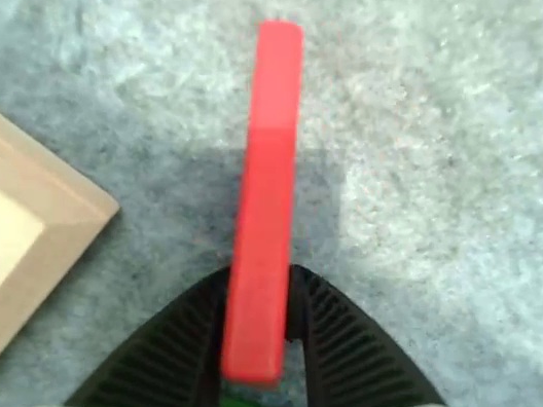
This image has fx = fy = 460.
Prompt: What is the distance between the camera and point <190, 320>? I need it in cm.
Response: 10.1 centimeters.

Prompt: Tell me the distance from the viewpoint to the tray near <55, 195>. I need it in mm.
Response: 119 millimeters.

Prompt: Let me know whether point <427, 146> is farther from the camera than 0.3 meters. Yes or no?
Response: No.

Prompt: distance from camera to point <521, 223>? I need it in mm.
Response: 129 millimeters.

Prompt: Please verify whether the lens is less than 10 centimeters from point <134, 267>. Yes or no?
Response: No.

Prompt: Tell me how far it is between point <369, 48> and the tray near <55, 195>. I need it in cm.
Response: 9.0 centimeters.

